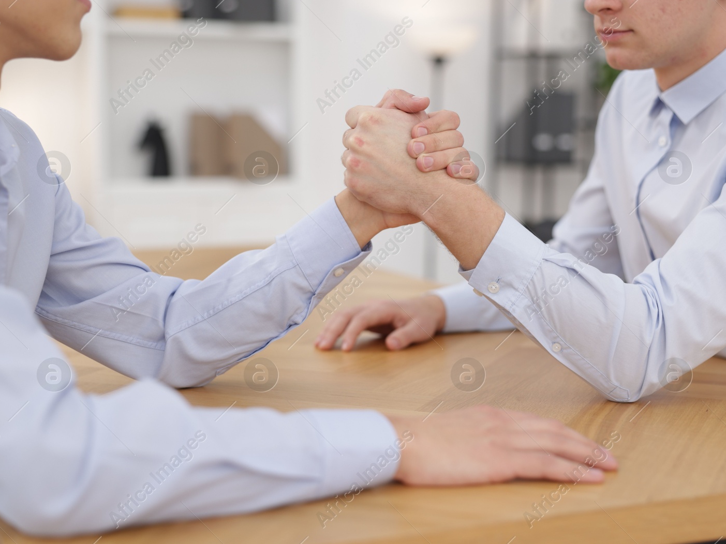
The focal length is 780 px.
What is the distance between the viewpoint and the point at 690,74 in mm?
1326

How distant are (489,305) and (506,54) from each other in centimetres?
345

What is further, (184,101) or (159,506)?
(184,101)

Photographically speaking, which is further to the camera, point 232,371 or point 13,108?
point 13,108

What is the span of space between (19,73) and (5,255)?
11.0 feet

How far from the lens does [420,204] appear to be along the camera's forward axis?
107cm

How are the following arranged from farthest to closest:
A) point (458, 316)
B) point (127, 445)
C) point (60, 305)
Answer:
point (458, 316) → point (60, 305) → point (127, 445)

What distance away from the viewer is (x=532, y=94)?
445 cm

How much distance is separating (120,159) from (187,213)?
0.48m

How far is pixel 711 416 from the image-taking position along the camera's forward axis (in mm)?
928

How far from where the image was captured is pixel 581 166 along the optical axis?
15.1ft

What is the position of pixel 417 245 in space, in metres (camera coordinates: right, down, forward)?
(0.33, -0.16, 4.67)

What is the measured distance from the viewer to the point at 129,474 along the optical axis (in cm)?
62

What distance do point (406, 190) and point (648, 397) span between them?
1.40 ft

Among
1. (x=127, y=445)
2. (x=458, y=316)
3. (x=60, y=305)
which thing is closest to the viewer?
(x=127, y=445)

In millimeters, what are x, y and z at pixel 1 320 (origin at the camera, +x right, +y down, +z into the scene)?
(-296, 40, 637)

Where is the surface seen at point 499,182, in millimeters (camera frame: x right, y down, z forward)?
(820, -541, 4674)

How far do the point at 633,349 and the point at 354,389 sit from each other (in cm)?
36

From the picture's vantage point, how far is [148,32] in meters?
3.95

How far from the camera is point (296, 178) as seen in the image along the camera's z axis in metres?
4.40

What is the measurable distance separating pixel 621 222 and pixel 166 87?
126 inches

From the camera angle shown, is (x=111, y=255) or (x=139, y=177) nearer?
(x=111, y=255)

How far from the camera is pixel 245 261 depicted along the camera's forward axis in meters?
1.10
